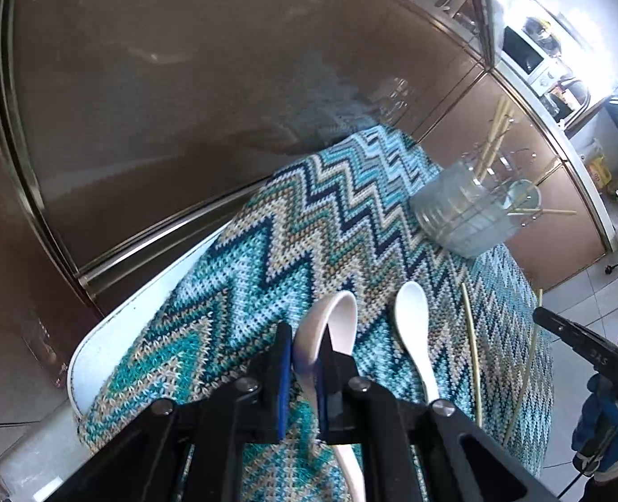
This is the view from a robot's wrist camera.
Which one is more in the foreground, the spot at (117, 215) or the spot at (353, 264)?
For the spot at (117, 215) versus the spot at (353, 264), closer to the camera is the spot at (117, 215).
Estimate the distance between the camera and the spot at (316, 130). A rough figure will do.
The camera depth at the spot at (316, 130) is 0.27 m.
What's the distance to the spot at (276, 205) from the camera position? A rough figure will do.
In this image, the depth of the spot at (276, 205) is roughly 0.21 m.
